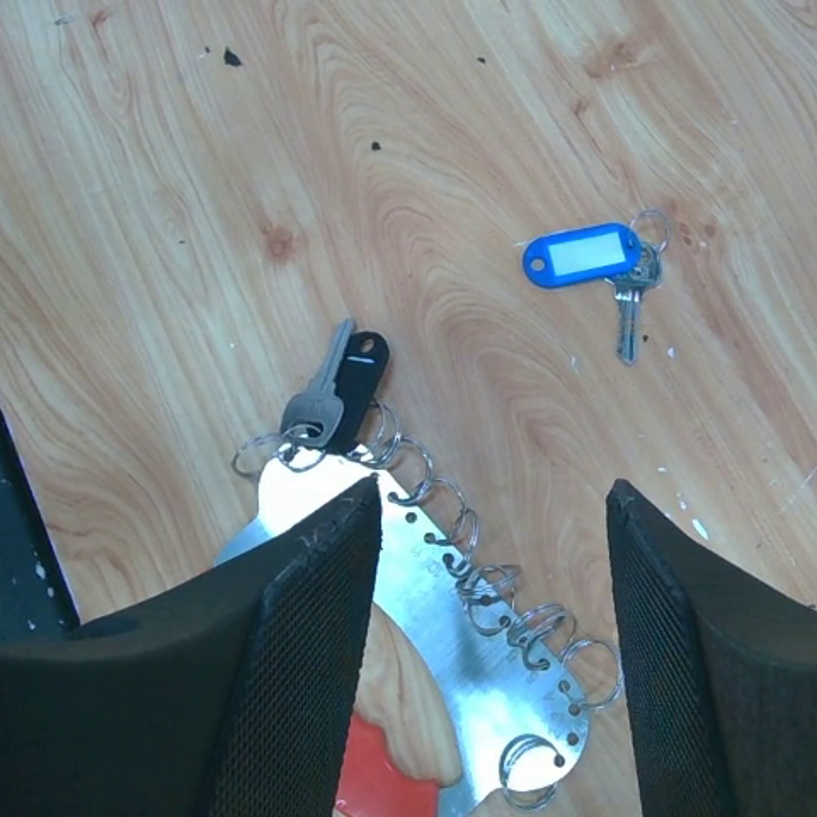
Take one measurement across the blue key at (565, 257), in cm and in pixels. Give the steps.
True span ≈ 4.9 cm
Opposite edges: (522, 266), (639, 244)
Apparent span = √((639 − 522)² + (266 − 244)²) = 119 px
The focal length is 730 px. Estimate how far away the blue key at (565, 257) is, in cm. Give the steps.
Depth = focal length × true span ÷ apparent span = 730 × 4.9 ÷ 119 = 30.1 cm
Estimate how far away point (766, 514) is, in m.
0.28
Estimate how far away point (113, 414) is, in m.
0.27
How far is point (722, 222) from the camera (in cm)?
31.1
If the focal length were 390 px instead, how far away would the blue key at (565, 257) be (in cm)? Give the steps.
Depth = focal length × true span ÷ apparent span = 390 × 4.9 ÷ 119 = 16.1 cm
